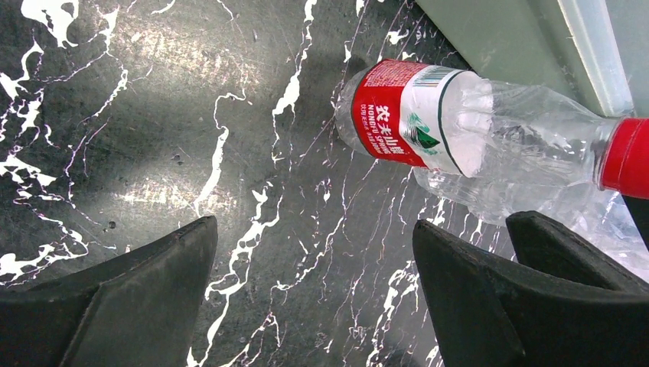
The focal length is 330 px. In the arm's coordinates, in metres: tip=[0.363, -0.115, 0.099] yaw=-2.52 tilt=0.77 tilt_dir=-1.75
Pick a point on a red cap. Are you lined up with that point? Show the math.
Red cap: at (625, 175)
Spot straight below the gripper: (240, 175)
Error right in the image ≈ 0.102 m
Error up in the image ≈ 0.026 m
Image right, in the arm's axes = (cos(yaw), sin(yaw)) = (cos(-2.52), sin(-2.52)) = (-0.813, -0.582)
Image up, in the arm's axes = (-sin(yaw), cos(yaw)) = (0.582, -0.813)
Move = error right * image right + error up * image up = 0.102 * (-0.813, -0.582) + 0.026 * (0.582, -0.813) = (-0.068, -0.081) m
Goal = tip + move = (0.363, -0.115) + (-0.068, -0.081) = (0.295, -0.196) m
Length of the move = sqrt((-0.068)^2 + (-0.081)^2) = 0.106 m
Lined up (within 0.02 m)? 0.106 >= 0.02, so no
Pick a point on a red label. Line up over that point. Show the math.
Red label: at (377, 97)
Spot straight below the gripper: (240, 175)
Error right in the image ≈ 0.074 m
Error up in the image ≈ 0.049 m
Image right, in the arm's axes = (cos(yaw), sin(yaw)) = (cos(-2.52), sin(-2.52)) = (-0.813, -0.582)
Image up, in the arm's axes = (-sin(yaw), cos(yaw)) = (0.582, -0.813)
Move = error right * image right + error up * image up = 0.074 * (-0.813, -0.582) + 0.049 * (0.582, -0.813) = (-0.032, -0.083) m
Goal = tip + move = (0.363, -0.115) + (-0.032, -0.083) = (0.331, -0.198) m
Length of the move = sqrt((-0.032)^2 + (-0.083)^2) = 0.089 m
Lined up before moving (within 0.02 m)? 0.089 >= 0.02, so no
